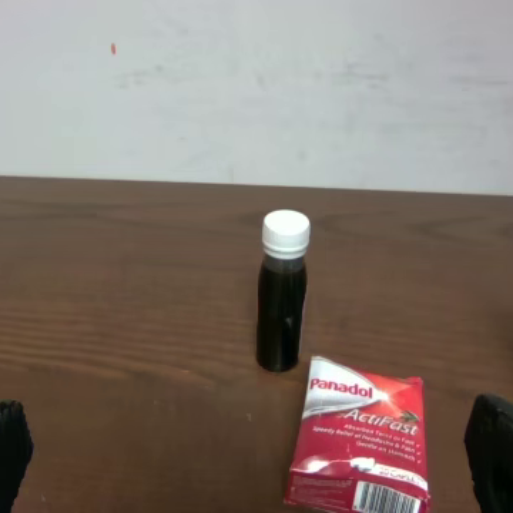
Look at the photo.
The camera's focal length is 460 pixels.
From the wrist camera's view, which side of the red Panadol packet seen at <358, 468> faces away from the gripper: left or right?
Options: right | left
right
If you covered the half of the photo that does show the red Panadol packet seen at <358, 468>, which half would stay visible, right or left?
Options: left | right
left
